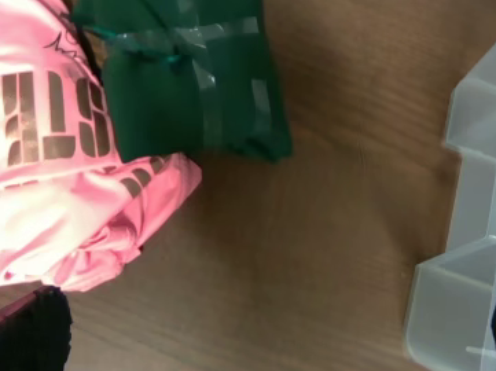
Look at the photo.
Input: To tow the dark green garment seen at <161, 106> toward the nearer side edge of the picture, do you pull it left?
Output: yes
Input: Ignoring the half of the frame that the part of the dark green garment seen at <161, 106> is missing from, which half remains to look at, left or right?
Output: left
